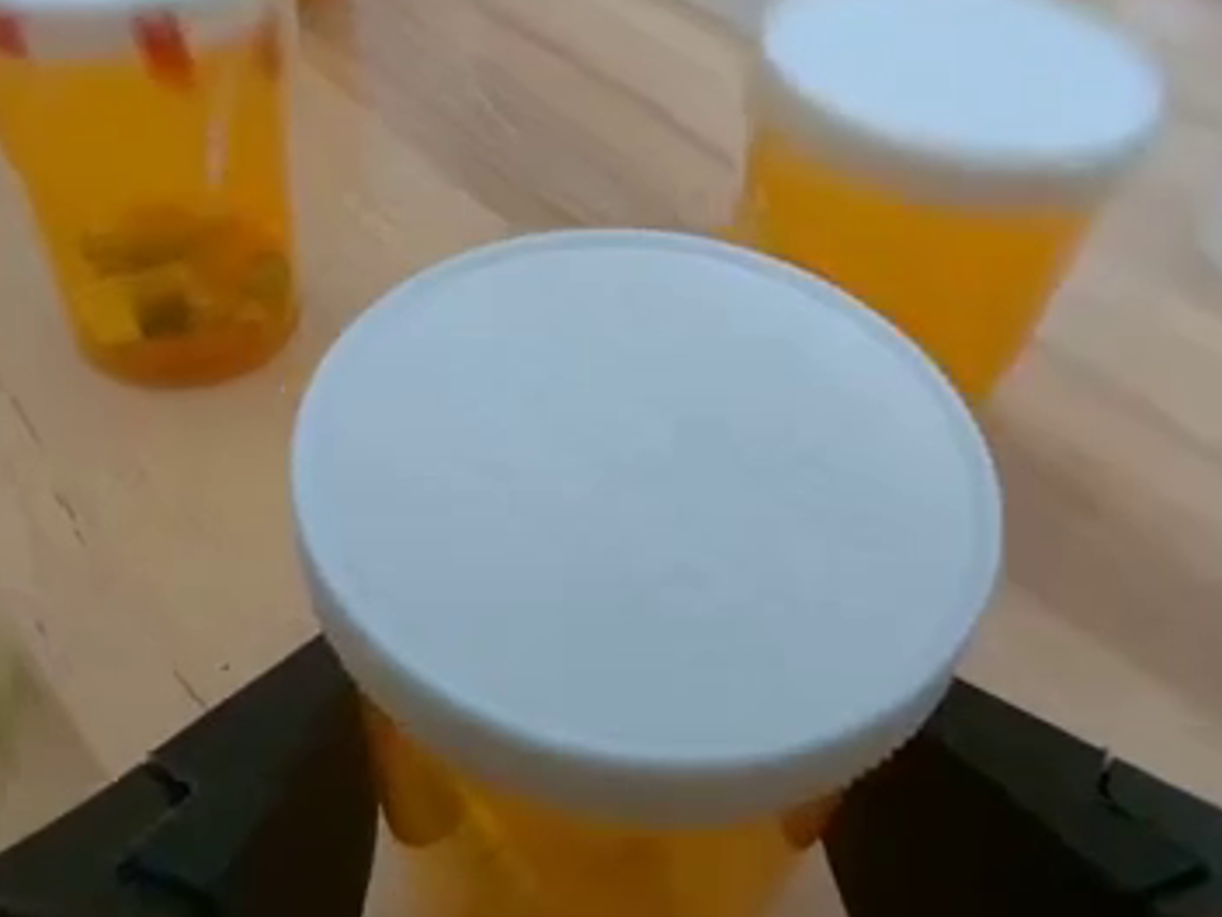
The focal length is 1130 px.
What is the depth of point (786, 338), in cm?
7.6
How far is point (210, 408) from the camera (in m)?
0.182
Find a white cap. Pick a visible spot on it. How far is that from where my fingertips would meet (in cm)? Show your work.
Where the fingertips would meet: at (609, 662), depth ≈ 10.9 cm
White cap: at (650, 494), depth ≈ 6.8 cm
Ahead = object depth - fingertip depth = 6.8 - 10.9 = -4.1 cm
Right of the fingertips ≈ -0.1 cm
Down from the fingertips ≈ -1.7 cm
Total distance = √(ahead² + right² + down²) = √((-4.1)² + (-0.1)² + (-1.7)²) = 4.4 cm
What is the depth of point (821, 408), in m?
0.072
